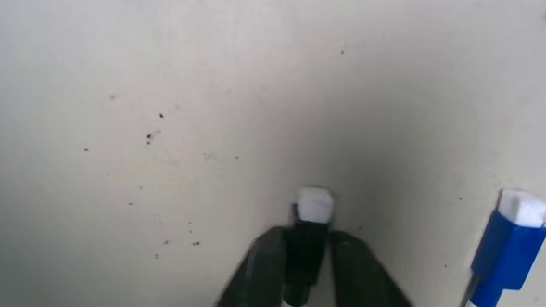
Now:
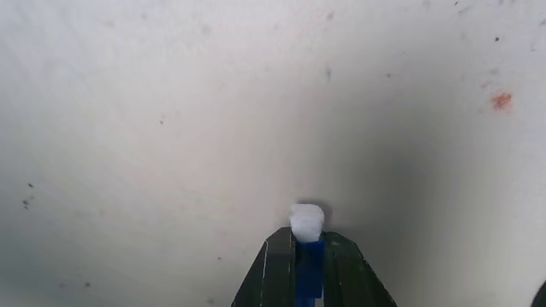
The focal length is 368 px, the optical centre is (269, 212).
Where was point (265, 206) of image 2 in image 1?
[459, 176]
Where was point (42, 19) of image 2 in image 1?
out of view
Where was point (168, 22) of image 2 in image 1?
out of view
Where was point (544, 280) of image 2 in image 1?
out of view
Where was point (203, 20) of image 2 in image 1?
out of view
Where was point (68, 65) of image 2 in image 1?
out of view
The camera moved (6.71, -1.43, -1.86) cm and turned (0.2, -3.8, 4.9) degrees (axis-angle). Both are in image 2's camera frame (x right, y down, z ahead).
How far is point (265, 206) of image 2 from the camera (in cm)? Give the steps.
In image 1: (459, 176)
Lens distortion: small
With the camera's turn undone = (459, 176) rotated by (-0.2, 3.8, -4.9) degrees = (487, 158)
Parallax in x = 487 - 265 = 222 px
Pixels from centre = 487 - 269 = 218 px
Depth = (focal length * move right - pixels from centre * move ahead) / parallax = (368 * 6.71 - 218 * (-1.86)) / 222 = (2469.28 - (-405.48)) / 222 = 2874.76 / 222 = 12.9 cm
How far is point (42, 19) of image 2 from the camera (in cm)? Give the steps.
In image 1: out of view, so can't triangulate
Depth ≈ 10.7 cm
